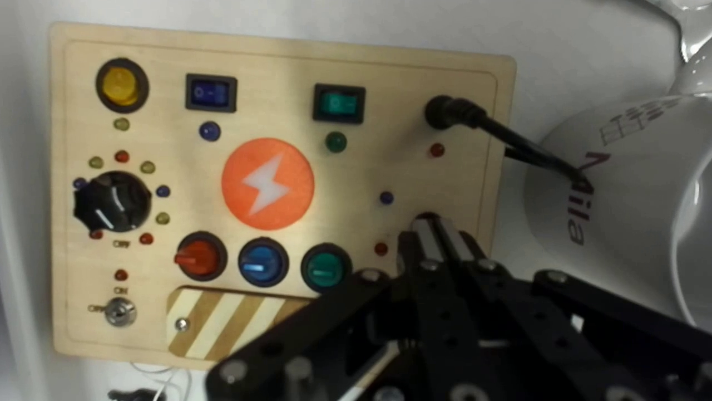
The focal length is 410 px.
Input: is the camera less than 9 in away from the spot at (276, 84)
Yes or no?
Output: Yes.
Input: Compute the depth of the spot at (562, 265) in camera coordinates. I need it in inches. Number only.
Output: 7.8
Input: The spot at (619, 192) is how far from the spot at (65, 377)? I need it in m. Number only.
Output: 0.262
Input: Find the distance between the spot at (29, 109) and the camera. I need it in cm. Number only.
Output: 19.7
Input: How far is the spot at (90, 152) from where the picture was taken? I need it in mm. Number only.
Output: 177
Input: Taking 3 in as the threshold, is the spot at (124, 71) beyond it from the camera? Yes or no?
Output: Yes.
